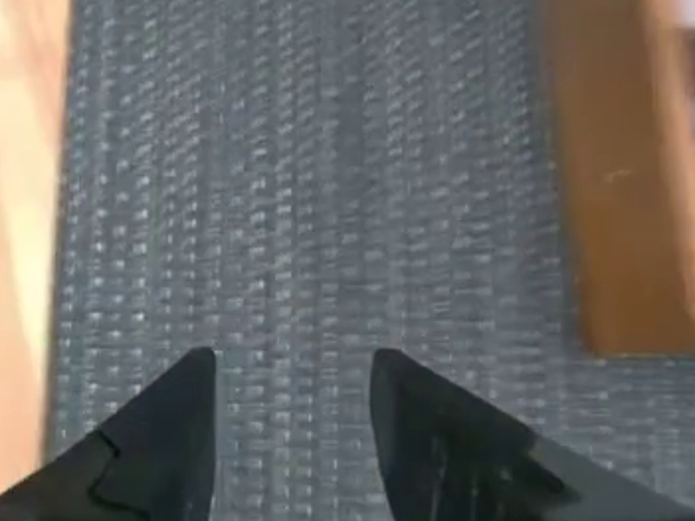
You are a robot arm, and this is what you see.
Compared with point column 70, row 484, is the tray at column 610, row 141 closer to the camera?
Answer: no
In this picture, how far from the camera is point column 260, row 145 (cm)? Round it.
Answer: Roughly 20 centimetres from the viewpoint.
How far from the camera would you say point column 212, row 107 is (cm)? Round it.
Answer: Depth: 19 centimetres.
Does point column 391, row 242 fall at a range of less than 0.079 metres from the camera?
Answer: no
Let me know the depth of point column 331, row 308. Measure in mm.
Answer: Roughly 189 millimetres from the viewpoint.
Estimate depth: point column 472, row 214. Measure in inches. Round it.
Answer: About 8 inches from the camera.
